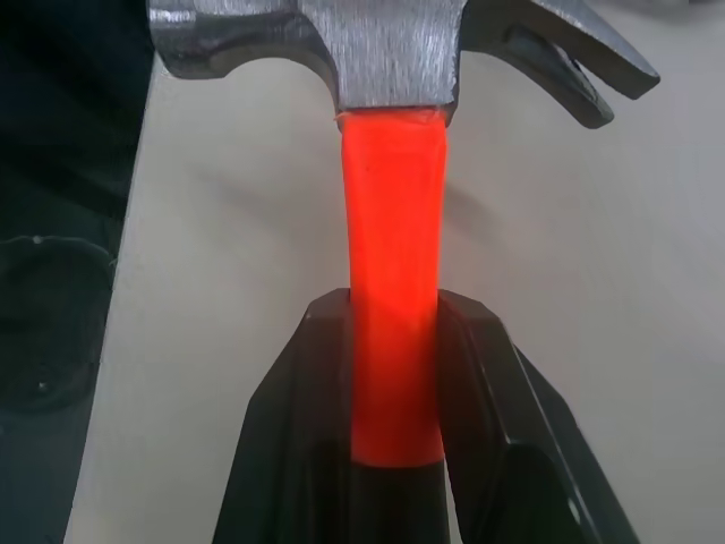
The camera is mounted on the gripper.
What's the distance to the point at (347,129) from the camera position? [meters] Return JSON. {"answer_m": 0.09}
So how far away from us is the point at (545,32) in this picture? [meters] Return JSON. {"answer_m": 0.09}
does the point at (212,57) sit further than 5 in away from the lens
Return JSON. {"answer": false}
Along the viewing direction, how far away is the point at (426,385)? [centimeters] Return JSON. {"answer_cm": 9}
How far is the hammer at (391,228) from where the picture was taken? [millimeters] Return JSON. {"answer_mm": 86}
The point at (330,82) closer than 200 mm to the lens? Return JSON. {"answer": true}
